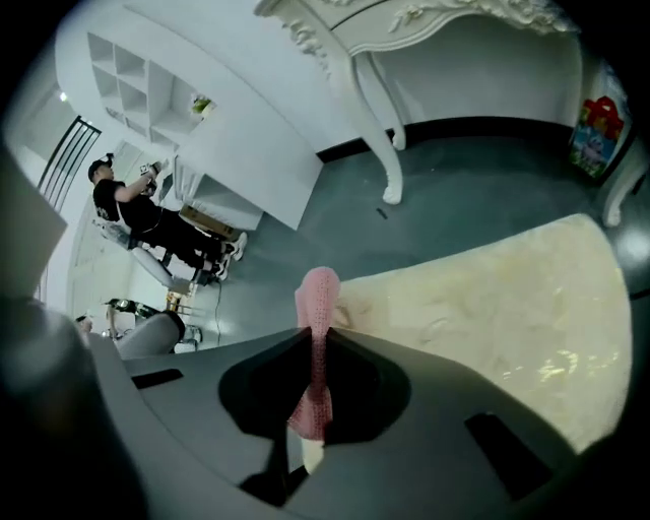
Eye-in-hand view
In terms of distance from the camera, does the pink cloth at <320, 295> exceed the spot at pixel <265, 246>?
No.
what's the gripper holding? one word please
cloth
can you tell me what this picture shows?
a fisheye wrist-camera view of a gripper with a pink cloth over a shiny cream-coloured surface, with an ornate white table, a grey-green floor, white shelves and a seated person in black in the background.
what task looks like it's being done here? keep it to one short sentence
it looks like the gripper is handling a pink cloth, maybe to wipe or fold it.
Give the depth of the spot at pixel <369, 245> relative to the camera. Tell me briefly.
Close to 62.2cm.
